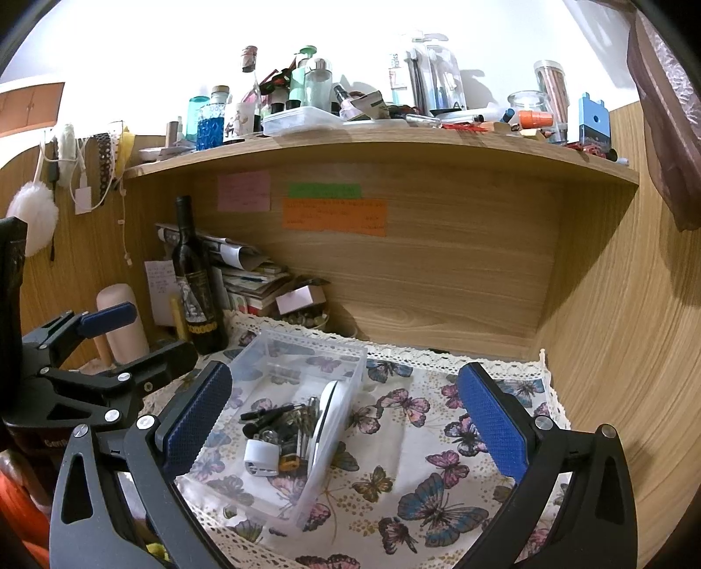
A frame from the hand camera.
* **more distant of pixel (382, 285) / pixel (477, 128):** pixel (382, 285)
* **depth to pixel (338, 337) (mm):** 450
* **distance from camera to pixel (311, 327) (mm):** 479
* **front-most of pixel (443, 321), pixel (325, 379):** pixel (325, 379)
* **spatial distance pixel (477, 128) to pixel (337, 73) (mm):** 313
